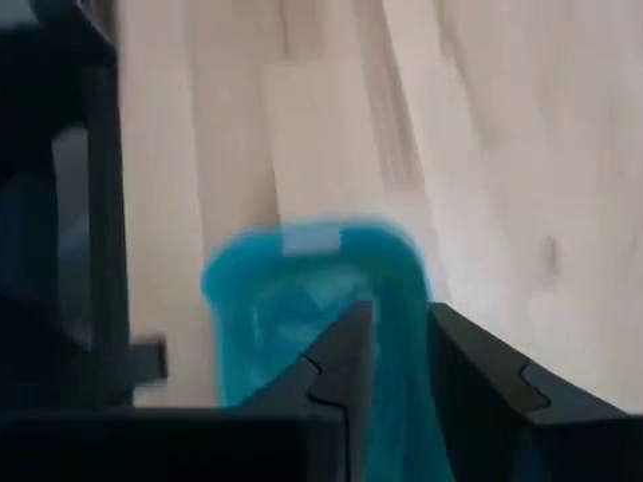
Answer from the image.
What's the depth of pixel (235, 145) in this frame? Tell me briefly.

Looks like 282 millimetres.

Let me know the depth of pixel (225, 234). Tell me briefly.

268 millimetres or so.

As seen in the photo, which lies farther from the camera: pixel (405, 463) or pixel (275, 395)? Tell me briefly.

pixel (405, 463)

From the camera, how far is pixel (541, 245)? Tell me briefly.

Maybe 263 millimetres.

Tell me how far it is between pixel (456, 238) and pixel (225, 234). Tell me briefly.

Around 141 millimetres.

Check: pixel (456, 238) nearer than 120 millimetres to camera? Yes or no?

No.

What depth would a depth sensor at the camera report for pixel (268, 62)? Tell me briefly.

297 millimetres, roughly.

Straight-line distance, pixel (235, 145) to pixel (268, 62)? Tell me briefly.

Close to 65 millimetres.

